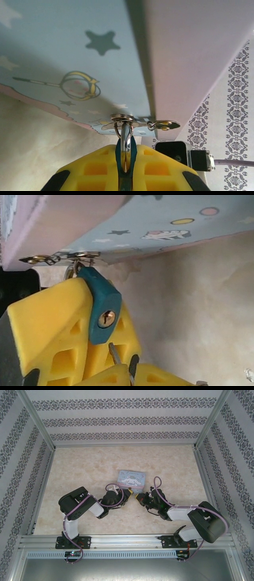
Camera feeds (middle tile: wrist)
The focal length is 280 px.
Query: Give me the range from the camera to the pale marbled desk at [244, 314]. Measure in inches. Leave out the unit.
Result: 4.8
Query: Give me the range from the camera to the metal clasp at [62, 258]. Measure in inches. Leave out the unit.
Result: 4.9
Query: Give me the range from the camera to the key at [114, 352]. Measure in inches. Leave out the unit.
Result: 4.9
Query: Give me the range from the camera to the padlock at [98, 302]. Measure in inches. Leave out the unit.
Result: 4.3
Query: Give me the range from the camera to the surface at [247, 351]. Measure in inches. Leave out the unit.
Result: 4.9
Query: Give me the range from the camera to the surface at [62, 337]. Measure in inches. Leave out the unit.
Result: 4.2
